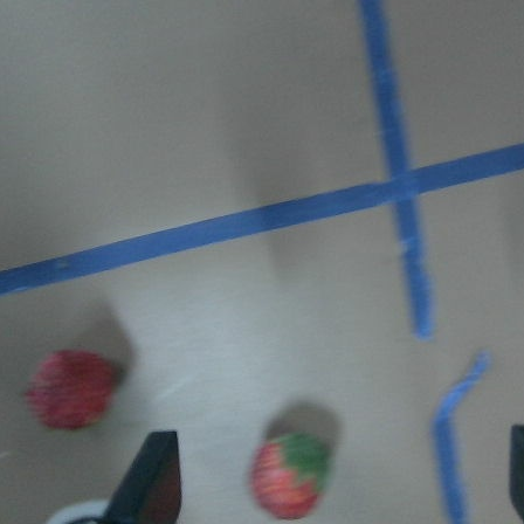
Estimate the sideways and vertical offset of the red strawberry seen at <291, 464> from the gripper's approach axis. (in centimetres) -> left: 1.6 cm; down: 3.0 cm
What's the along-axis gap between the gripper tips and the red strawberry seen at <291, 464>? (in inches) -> 1.6 in
